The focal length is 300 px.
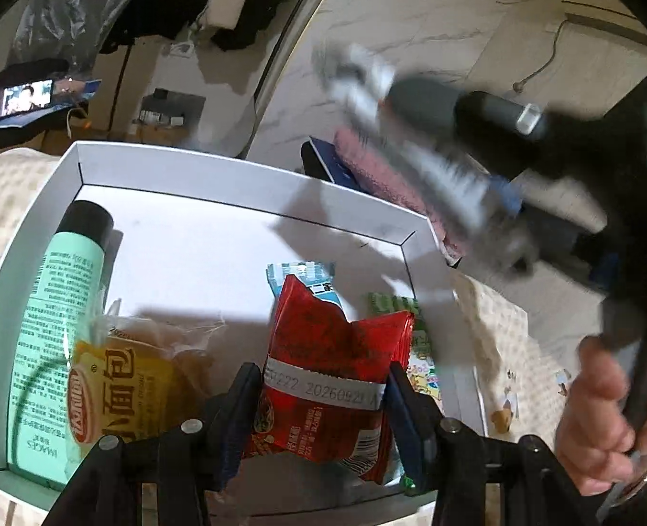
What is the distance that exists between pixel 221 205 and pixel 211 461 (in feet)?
0.526

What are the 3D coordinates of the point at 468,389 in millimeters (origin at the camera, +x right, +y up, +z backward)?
(88, -74, -150)

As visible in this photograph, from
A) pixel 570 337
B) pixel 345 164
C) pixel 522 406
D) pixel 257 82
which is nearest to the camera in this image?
pixel 522 406

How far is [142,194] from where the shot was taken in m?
0.164

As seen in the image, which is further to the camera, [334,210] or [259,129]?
[259,129]

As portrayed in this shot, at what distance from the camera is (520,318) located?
286mm

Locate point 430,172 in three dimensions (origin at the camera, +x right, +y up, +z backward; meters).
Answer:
(0.029, 0.025, -0.073)

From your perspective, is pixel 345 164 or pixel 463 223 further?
pixel 345 164

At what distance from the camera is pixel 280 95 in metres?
0.952

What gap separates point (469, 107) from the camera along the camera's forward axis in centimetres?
5.9

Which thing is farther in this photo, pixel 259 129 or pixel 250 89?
pixel 250 89

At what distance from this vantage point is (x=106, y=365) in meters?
0.074

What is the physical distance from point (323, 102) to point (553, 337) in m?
1.052

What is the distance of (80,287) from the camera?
0.099 m

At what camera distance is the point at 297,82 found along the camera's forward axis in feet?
3.054

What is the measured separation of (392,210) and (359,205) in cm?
2.7

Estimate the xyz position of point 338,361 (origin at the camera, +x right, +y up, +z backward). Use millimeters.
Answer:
(5, -34, -96)

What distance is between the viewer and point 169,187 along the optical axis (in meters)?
0.167

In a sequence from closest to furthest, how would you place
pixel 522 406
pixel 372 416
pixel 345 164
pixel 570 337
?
pixel 372 416
pixel 522 406
pixel 570 337
pixel 345 164

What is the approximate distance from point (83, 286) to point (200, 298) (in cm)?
6.3

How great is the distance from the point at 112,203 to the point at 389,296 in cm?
19.7

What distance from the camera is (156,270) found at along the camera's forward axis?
14.2cm

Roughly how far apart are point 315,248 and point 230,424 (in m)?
0.141
